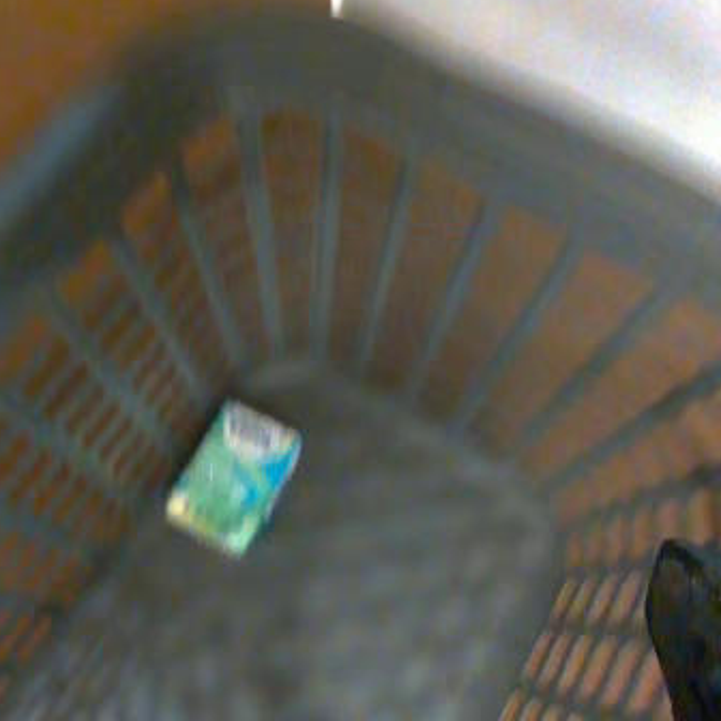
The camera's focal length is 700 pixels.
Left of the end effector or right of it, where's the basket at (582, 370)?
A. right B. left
A
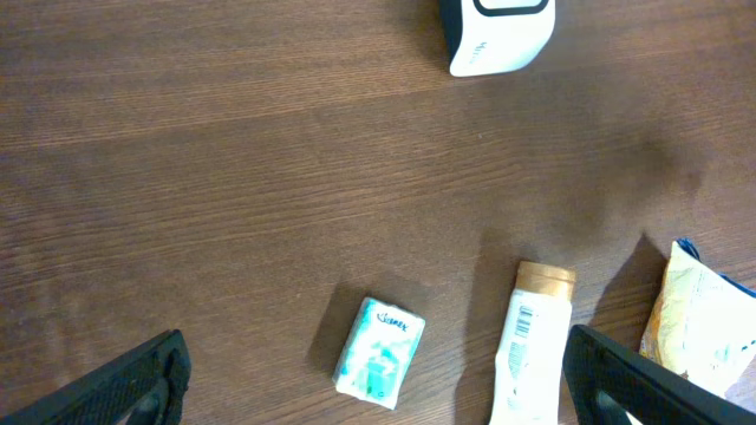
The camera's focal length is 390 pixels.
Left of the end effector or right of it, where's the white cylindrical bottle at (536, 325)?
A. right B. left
A
